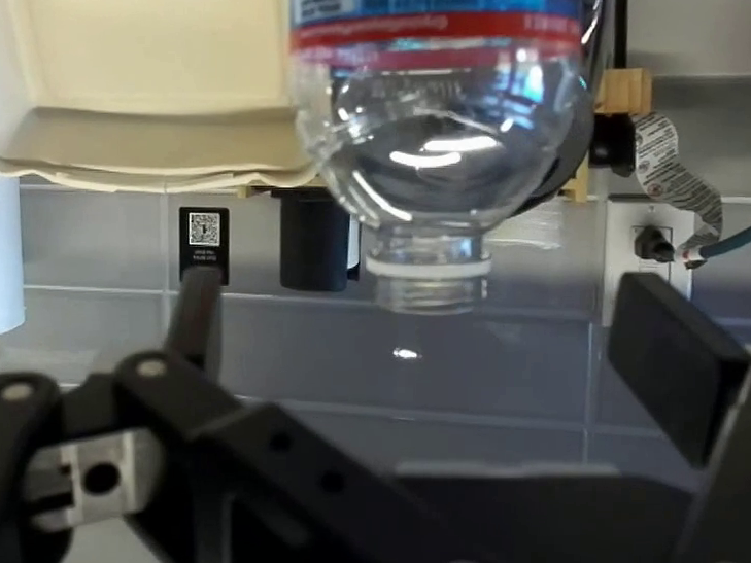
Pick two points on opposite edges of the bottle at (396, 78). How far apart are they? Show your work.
True size ~ 6.1 cm
Edge pixels: (293, 78), (580, 78)
Size in pixels = 580 - 293 = 287 px
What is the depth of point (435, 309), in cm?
17.2
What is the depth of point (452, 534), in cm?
7.5
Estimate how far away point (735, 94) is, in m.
0.613
